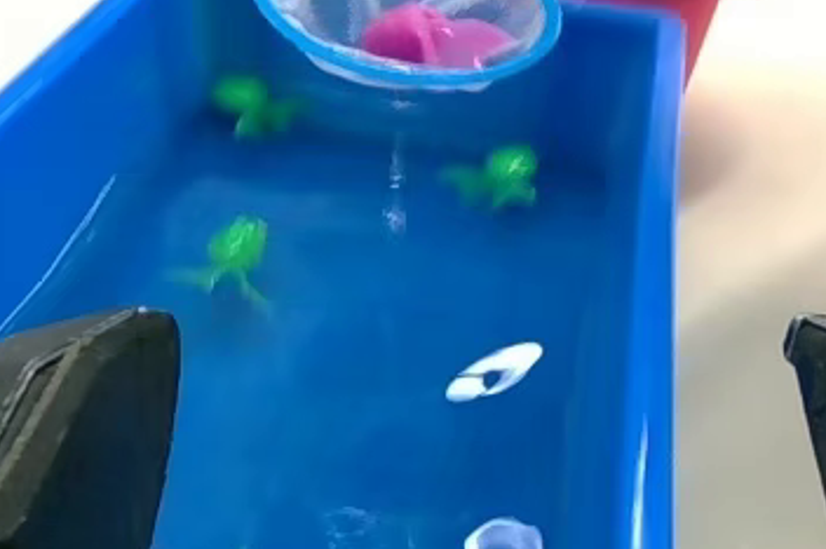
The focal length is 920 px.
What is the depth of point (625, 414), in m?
0.184
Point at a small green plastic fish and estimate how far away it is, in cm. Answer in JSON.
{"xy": [503, 181], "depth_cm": 31.6}
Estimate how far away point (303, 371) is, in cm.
26.0
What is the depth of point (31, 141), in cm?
25.4
